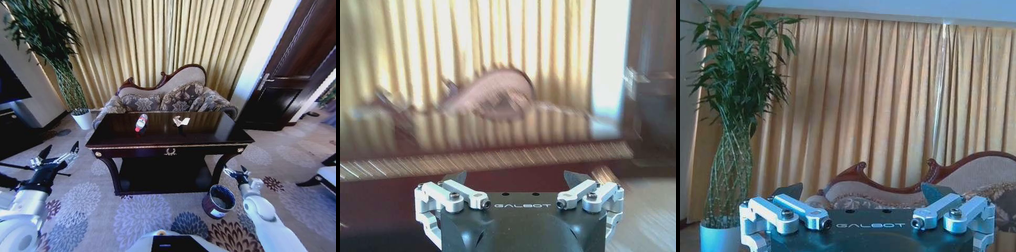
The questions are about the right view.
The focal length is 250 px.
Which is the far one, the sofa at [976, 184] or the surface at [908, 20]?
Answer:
The surface at [908, 20] is farther.
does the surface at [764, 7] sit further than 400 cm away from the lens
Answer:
No
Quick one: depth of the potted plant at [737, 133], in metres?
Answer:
It's about 1.964 m away.
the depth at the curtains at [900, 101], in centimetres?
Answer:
The depth is 259.1 cm.
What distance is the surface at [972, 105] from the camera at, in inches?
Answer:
About 101.7 in.
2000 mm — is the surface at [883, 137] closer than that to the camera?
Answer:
No
